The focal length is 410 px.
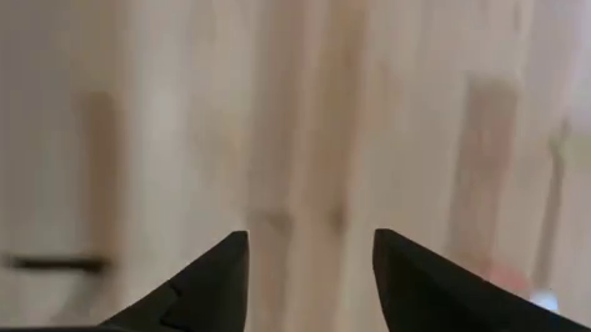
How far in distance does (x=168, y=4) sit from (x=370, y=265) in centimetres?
25.6

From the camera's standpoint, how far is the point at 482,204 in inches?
13.80

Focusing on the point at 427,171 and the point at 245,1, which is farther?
the point at 427,171

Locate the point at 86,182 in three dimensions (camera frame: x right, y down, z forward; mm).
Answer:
(-155, 13, 290)

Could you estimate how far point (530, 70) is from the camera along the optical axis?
13.39 inches

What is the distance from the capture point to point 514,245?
1.187 feet

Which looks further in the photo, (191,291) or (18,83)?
(18,83)

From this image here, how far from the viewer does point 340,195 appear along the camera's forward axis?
0.33 m

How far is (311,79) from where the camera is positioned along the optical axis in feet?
1.01

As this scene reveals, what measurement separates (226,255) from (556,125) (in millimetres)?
357

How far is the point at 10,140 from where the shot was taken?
0.909 ft

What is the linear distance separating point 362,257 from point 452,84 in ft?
0.52

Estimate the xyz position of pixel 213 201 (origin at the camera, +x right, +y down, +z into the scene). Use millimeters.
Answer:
(-64, 28, 309)

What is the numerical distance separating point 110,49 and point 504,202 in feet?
1.11

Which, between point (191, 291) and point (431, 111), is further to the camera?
point (431, 111)

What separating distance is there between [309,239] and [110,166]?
163 mm

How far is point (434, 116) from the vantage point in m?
0.33

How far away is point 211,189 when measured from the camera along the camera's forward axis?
30.8 centimetres

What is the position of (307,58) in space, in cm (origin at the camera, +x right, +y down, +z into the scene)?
(0.9, -8.1, 30.7)

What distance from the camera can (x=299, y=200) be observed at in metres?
0.32

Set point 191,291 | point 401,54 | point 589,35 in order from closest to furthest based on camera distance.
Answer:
point 191,291 → point 401,54 → point 589,35

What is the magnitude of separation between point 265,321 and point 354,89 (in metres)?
0.20

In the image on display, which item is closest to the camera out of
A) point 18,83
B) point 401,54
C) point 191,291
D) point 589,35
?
point 191,291
